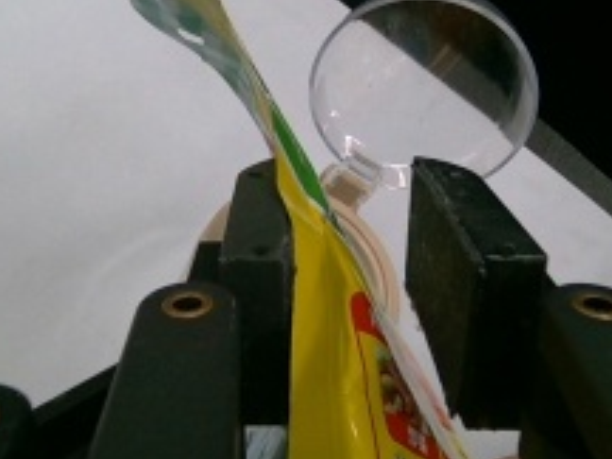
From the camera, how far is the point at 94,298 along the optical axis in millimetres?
289

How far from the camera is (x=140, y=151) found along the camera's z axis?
335 mm

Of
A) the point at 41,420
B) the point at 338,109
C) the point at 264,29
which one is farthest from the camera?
the point at 264,29

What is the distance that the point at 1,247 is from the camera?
282mm

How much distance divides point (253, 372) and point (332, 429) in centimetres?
1.2

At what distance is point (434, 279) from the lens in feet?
0.304

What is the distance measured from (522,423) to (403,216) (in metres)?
0.313

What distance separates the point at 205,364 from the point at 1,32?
1.109ft

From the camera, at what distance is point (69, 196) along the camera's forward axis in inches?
12.09

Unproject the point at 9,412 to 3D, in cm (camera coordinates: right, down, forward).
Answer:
(-2.9, 1.8, 6.1)

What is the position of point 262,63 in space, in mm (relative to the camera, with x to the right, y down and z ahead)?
(-29, -110, 402)

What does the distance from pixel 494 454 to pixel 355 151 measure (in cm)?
19.6

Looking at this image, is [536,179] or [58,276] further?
[536,179]

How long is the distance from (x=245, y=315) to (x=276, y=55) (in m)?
0.354

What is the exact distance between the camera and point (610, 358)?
0.066m

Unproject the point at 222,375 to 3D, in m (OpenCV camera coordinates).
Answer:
(-0.008, 0.015, 0.063)

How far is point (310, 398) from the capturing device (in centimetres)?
8.0

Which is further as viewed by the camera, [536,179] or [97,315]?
[536,179]

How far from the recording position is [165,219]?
1.058 feet

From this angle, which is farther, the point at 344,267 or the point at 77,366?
the point at 77,366

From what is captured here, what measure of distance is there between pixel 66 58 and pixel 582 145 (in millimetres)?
1166

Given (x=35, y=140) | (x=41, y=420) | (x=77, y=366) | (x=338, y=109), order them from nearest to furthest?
(x=41, y=420) → (x=338, y=109) → (x=77, y=366) → (x=35, y=140)

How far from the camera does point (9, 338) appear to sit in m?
0.267
